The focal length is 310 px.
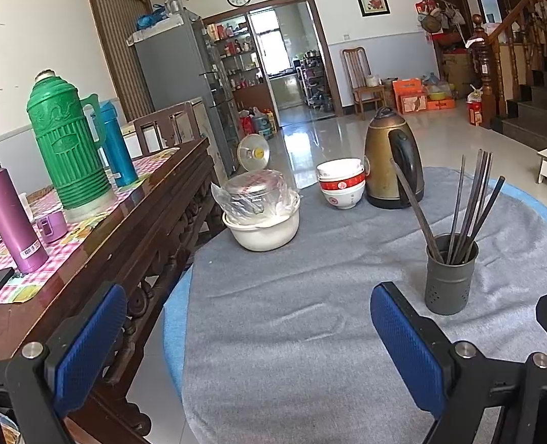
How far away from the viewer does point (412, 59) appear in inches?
162.70

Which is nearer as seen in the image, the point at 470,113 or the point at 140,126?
the point at 140,126

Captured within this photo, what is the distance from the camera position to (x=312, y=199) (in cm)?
87.4

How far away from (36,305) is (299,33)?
199.25 inches

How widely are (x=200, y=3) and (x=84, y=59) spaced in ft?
9.497

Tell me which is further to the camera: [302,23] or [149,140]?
[302,23]

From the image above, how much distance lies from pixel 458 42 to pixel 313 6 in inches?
100.10

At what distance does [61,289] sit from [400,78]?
202.29 inches

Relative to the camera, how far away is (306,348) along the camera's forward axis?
439 mm

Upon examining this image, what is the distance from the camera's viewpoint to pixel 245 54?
429.8 centimetres

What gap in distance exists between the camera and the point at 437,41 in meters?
3.941

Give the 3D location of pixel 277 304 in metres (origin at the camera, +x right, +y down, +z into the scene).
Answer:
(0.009, 0.148, 0.542)

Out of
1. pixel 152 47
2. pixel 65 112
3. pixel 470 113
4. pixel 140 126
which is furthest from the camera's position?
pixel 470 113

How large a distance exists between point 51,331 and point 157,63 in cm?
304.0

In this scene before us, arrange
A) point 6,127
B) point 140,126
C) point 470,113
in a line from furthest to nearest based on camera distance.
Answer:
point 470,113, point 140,126, point 6,127

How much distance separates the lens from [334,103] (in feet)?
15.048

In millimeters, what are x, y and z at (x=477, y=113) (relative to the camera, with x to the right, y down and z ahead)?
(2315, -1146, 2786)

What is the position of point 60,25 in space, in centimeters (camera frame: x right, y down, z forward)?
(-150.0, -138.8, 149.7)

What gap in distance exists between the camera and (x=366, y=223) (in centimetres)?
70.1

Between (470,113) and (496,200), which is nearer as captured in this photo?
(496,200)

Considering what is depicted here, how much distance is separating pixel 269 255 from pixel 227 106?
320.4cm

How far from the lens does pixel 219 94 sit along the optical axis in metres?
3.217

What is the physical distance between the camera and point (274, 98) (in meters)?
4.834
